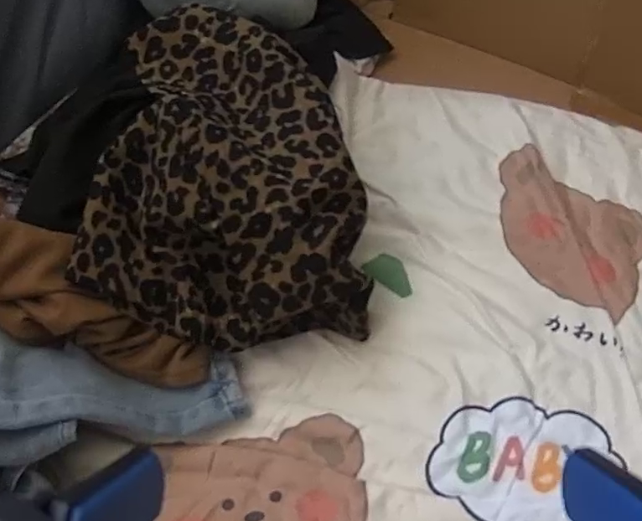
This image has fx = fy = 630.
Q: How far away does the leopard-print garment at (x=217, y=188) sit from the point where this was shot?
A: approximately 19.3 inches
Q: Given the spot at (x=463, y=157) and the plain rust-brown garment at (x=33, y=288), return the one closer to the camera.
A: the plain rust-brown garment at (x=33, y=288)
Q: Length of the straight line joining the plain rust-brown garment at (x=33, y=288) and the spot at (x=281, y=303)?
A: approximately 8.2 inches
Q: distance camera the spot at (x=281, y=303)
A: approximately 19.9 inches
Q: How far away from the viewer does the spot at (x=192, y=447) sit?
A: approximately 20.6 inches
